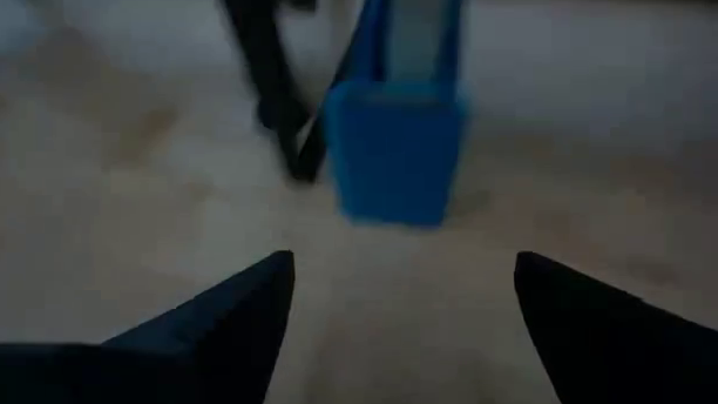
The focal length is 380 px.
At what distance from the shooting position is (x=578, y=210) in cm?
16.8

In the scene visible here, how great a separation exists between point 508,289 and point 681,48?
0.204m

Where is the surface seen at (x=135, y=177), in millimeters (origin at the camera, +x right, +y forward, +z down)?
(-118, 200, -13)

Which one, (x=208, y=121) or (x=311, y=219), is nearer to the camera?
(x=311, y=219)

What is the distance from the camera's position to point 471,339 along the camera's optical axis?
0.460ft

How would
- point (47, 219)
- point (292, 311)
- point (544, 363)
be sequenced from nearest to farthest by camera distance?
point (544, 363) < point (292, 311) < point (47, 219)

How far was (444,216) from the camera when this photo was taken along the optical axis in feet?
0.531

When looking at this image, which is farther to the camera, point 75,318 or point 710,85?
point 710,85

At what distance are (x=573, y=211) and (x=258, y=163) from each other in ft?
0.504

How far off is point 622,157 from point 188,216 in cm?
21.3

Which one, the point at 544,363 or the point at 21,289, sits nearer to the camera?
the point at 544,363

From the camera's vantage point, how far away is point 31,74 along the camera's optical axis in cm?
26.1

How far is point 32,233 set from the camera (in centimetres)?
18.5

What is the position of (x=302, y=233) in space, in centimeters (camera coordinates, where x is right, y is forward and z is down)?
(-2.6, 17.3, 1.4)

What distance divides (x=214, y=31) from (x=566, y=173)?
0.250 metres

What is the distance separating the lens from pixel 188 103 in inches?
9.09

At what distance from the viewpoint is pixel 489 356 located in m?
0.136

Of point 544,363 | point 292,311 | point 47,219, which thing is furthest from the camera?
point 47,219

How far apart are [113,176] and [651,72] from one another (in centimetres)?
30.8

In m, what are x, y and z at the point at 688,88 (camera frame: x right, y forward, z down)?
(0.183, 0.207, -0.063)

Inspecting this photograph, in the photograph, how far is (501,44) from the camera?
0.796ft

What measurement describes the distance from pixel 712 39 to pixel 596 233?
17.8 centimetres

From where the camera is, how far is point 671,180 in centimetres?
17.3
